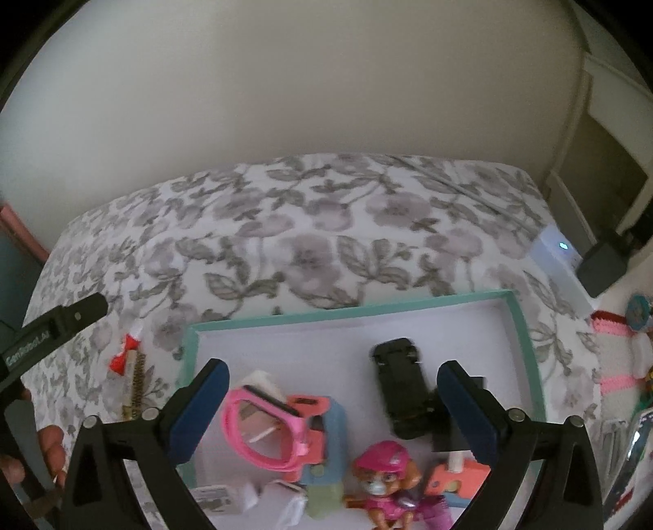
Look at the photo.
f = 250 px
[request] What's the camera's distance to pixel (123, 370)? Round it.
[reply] 21cm
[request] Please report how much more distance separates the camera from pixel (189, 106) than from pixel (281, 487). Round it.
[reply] 17cm
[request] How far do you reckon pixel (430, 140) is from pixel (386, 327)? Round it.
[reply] 33cm
